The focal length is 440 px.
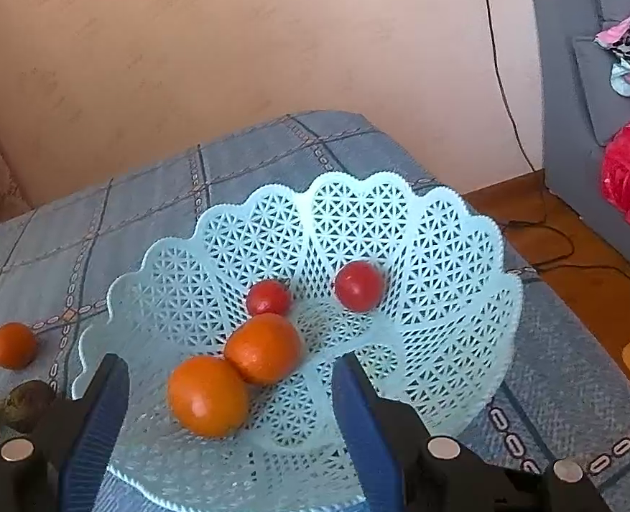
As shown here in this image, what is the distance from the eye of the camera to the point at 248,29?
1.037 m

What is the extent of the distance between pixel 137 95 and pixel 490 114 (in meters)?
1.099

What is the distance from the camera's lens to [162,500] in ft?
0.412

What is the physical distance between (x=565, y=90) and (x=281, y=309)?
1.397 meters

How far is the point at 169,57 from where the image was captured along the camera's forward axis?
1024mm

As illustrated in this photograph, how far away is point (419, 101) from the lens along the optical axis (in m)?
1.264

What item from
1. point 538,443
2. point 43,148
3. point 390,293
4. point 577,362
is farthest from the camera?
point 43,148

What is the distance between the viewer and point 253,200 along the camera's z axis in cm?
29.1

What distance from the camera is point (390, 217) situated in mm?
264

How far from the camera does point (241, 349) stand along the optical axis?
0.693 ft

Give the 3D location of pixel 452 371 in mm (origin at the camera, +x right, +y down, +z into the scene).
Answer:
(63, 51, 189)

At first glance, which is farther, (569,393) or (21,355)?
(21,355)

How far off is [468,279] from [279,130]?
368mm

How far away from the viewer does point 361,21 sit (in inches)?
43.07

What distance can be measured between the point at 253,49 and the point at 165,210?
81.9cm

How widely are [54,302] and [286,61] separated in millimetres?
970

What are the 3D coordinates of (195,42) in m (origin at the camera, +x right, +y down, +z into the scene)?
(-0.290, -0.555, 1.020)

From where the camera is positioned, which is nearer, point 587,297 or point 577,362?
point 577,362

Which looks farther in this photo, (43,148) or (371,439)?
(43,148)

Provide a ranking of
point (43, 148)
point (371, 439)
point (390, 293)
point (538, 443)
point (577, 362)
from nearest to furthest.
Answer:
point (371, 439) < point (538, 443) < point (577, 362) < point (390, 293) < point (43, 148)

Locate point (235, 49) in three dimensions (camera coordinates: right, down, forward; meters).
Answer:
(-0.189, -0.541, 1.058)

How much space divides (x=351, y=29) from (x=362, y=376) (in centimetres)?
118.8

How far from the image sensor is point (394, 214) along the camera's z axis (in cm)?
26.3
